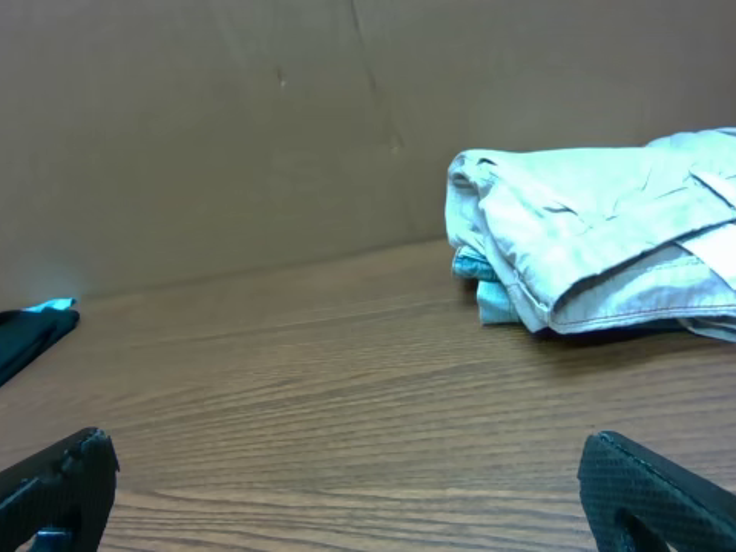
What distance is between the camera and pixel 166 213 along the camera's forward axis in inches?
26.85

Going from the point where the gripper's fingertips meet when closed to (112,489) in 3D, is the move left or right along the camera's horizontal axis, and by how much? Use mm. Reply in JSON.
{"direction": "left", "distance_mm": 45}

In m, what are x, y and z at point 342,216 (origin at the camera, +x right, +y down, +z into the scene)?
(-0.033, -0.076, 0.644)

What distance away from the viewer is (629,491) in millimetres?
81

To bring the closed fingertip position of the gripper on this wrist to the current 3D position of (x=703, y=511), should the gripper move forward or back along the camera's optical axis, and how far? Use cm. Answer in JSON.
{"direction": "back", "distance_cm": 2.9}

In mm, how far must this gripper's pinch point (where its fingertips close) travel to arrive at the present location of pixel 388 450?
265

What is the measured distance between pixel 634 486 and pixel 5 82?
0.786 metres

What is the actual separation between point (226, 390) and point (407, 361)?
173 millimetres

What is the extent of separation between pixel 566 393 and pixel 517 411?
0.120 feet

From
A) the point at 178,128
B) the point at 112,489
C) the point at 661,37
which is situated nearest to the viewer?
the point at 112,489

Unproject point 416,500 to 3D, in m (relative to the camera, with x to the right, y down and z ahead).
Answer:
(0.029, 0.137, 0.304)

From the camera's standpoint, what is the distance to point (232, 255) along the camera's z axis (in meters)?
0.703

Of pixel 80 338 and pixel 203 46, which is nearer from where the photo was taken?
pixel 203 46

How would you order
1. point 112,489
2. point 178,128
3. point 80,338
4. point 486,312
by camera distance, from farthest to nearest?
point 80,338
point 178,128
point 486,312
point 112,489

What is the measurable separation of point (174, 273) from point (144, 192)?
0.433 ft

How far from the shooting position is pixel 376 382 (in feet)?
1.365

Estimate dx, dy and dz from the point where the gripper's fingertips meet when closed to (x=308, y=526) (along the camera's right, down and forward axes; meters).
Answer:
(-0.032, 0.121, 0.212)

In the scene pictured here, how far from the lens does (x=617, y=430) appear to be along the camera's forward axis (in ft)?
1.020

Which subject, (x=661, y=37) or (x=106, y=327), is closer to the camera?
(x=661, y=37)

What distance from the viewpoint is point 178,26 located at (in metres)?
0.543

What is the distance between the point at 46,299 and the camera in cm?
81.7

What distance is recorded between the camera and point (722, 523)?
6.3cm

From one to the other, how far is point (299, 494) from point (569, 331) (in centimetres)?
21.6

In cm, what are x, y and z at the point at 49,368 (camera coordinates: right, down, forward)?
(-40.4, 11.8, 61.0)

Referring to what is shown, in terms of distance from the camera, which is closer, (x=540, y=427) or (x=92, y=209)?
(x=540, y=427)

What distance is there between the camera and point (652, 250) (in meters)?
0.344

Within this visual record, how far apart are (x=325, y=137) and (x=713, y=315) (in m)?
0.421
